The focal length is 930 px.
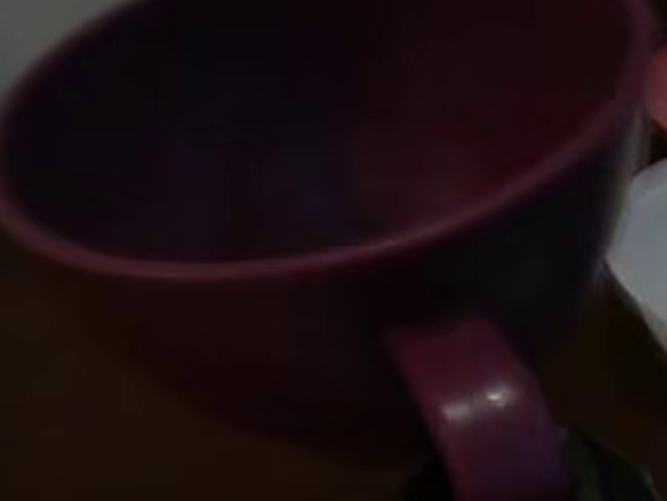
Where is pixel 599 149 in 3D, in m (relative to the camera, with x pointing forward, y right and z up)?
(0.104, 0.030, 0.011)

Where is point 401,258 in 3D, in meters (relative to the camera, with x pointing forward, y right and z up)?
(0.095, 0.007, -0.001)

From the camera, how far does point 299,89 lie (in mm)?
179

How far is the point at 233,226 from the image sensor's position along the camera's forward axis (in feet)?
0.587

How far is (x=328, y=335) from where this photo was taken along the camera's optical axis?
0.101 meters

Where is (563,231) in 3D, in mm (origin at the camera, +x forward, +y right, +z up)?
(106, 27, 2)

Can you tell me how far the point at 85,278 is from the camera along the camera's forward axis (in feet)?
0.346

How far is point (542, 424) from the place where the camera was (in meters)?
0.087

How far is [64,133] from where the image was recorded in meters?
0.153

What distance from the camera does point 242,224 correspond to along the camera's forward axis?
0.180 metres

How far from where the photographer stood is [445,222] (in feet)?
0.312

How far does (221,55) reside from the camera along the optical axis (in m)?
0.174
